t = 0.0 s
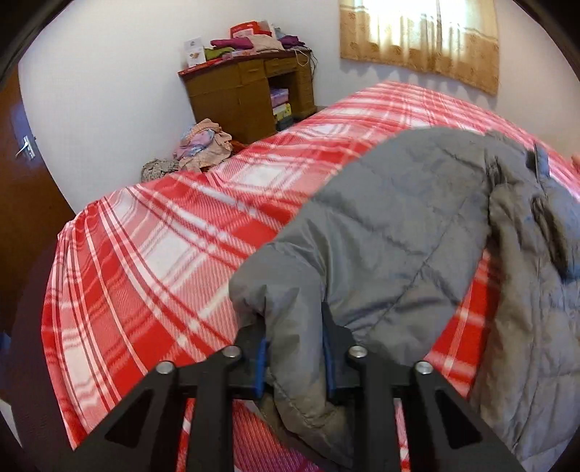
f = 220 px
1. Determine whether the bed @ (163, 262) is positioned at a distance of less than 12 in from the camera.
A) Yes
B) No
A)
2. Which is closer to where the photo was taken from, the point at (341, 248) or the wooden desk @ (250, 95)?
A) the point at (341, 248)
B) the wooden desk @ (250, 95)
A)
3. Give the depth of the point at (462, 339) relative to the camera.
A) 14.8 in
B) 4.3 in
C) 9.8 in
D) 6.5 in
B)
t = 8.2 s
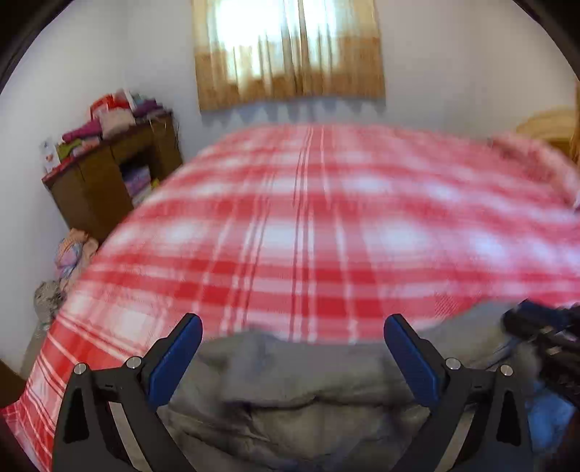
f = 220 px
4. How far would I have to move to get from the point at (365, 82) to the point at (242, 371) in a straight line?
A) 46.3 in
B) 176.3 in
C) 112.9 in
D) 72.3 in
D)
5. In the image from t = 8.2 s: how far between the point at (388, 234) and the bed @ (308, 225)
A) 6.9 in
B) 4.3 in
B)
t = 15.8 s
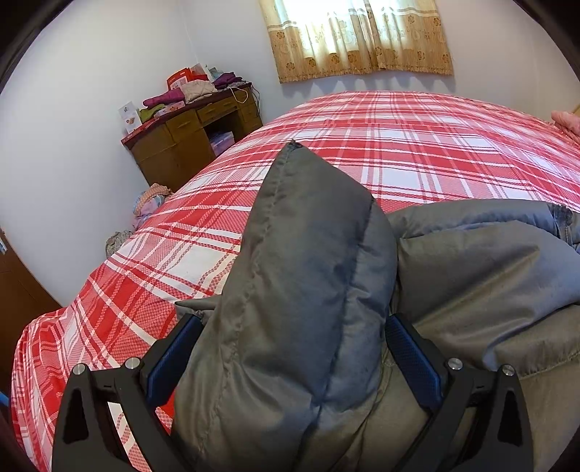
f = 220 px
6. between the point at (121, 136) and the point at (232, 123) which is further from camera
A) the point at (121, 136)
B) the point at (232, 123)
B)
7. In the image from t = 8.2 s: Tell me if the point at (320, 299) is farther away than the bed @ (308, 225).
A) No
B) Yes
A)
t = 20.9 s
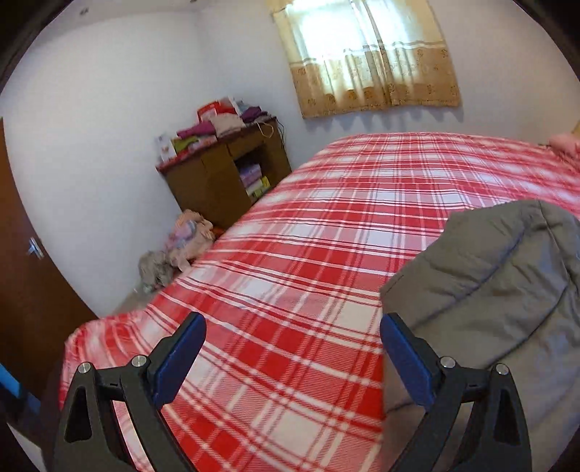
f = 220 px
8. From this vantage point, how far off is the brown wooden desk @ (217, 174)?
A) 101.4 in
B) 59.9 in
B)
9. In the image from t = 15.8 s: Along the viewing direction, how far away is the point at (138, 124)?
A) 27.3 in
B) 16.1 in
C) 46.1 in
C)
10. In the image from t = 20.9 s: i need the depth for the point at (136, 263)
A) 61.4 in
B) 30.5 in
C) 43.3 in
A)
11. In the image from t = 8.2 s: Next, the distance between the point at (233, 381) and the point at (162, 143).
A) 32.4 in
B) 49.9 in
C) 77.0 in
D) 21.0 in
C)
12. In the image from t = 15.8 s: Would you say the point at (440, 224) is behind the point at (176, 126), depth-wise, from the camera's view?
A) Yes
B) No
B)
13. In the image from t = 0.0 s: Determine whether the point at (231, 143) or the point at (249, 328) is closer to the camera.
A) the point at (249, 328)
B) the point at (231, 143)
A)
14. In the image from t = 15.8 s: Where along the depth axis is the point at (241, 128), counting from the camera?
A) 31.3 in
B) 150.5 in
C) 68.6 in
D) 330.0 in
C)
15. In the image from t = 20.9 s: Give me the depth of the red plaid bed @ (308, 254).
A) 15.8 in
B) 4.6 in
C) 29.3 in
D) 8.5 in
A)
